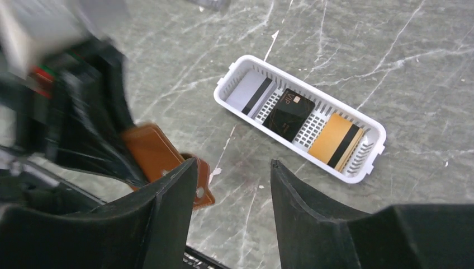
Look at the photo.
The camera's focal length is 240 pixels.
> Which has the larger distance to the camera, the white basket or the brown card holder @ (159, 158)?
the white basket
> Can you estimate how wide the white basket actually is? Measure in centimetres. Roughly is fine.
11 centimetres
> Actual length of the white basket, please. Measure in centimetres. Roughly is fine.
27 centimetres
